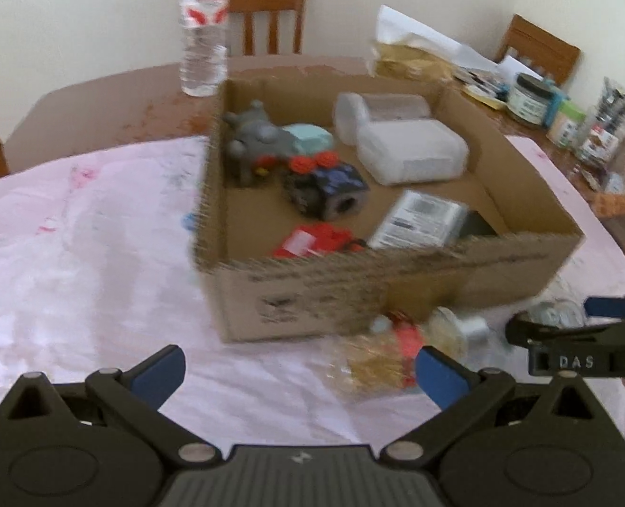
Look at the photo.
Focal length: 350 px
Q1. Please report the distance between the lens and the point at (547, 100). In cm, please.
A1. 44.3

Q2. Please report the distance between the lens and the point at (427, 500). In cm, please.
A2. 4.4

Q3. Please report the distance between the lens and the point at (409, 157). In cm, please.
A3. 27.1

Q4. Please report the distance between the lens and the point at (308, 264). In cm, please.
A4. 15.8

Q5. Please report the distance between the lens and the point at (362, 163). In cm, please.
A5. 31.6

Q6. Please report the distance between the lens and the point at (43, 146). In cm, please.
A6. 34.8

Q7. Distance of the point at (47, 232) from the lens? In cm, please.
A7. 24.7

